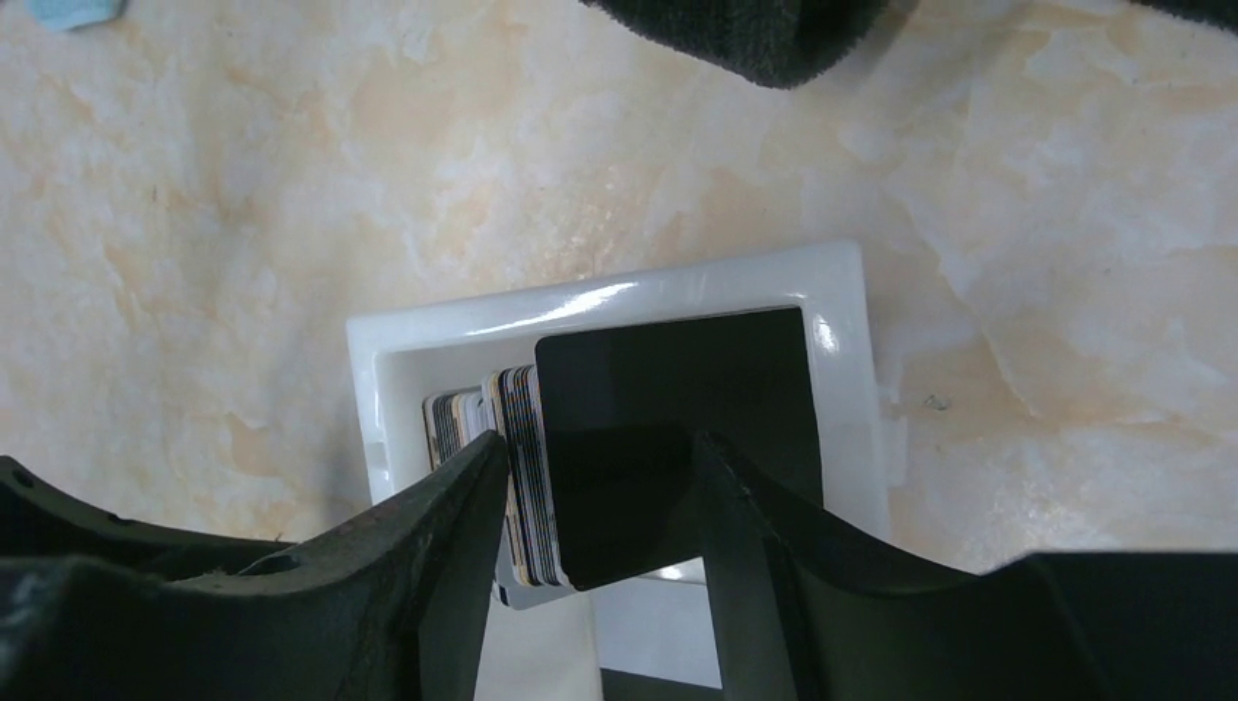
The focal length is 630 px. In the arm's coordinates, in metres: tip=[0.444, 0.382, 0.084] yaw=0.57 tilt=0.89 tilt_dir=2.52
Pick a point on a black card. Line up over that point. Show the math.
Black card: at (647, 383)
Going straight down, the gripper lands at: (602, 441)
Error right in the image ~ 0.011 m
Error up in the image ~ 0.015 m
Image right, in the arm's axes = (cos(yaw), sin(yaw)) = (cos(0.57), sin(0.57)) = (0.842, 0.540)
Image up, in the arm's axes = (-sin(yaw), cos(yaw)) = (-0.540, 0.842)
Move = error right * image right + error up * image up = 0.011 * (0.842, 0.540) + 0.015 * (-0.540, 0.842) = (0.001, 0.019) m
Goal = tip + move = (0.444, 0.382) + (0.001, 0.019) = (0.445, 0.401) m
Length of the move = sqrt(0.001**2 + 0.019**2) = 0.019 m
Lined up before the move (within 0.02 m)? 0.019 < 0.02, so yes
